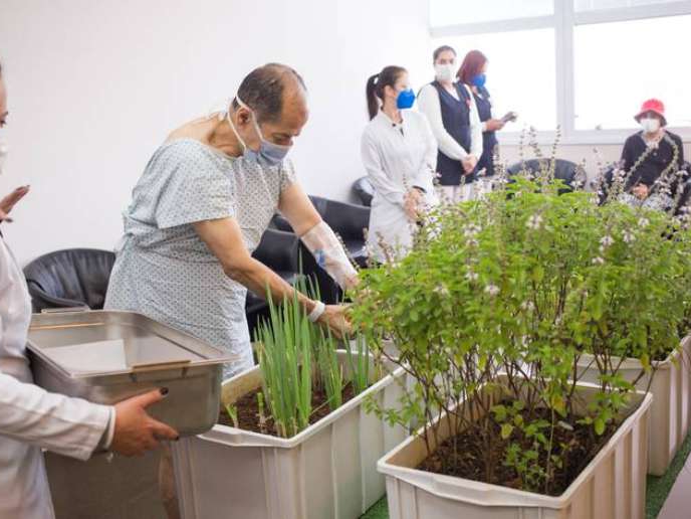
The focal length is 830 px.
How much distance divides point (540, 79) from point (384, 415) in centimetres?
601

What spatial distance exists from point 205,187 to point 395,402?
0.75 m

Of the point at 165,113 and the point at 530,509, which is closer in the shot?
the point at 530,509

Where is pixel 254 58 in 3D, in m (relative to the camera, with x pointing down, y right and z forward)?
(-1.31, -0.59, 5.40)

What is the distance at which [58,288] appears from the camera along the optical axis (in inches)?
151

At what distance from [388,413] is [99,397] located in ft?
2.12

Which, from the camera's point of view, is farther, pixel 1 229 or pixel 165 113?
pixel 165 113

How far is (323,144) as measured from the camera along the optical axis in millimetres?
6174

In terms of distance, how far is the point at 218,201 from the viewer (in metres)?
2.04

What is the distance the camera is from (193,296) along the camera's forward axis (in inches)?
86.0

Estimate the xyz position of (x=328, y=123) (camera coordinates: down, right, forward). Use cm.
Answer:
(-103, -13, 624)

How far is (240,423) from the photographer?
1998 millimetres

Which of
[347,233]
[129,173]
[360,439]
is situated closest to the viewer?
[360,439]

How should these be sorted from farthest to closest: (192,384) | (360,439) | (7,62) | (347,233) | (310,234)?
(347,233), (7,62), (310,234), (360,439), (192,384)

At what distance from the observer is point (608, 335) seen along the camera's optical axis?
173 cm

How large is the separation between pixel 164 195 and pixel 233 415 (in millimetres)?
588

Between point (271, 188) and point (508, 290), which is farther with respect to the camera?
point (271, 188)

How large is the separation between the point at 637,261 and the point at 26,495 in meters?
1.15

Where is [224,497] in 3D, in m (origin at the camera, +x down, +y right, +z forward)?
(0.53, -0.27, 1.84)

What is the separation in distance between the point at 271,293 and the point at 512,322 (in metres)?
0.85

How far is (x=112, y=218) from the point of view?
14.3ft

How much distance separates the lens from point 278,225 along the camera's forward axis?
202 inches

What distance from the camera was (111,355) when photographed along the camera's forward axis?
62.5 inches
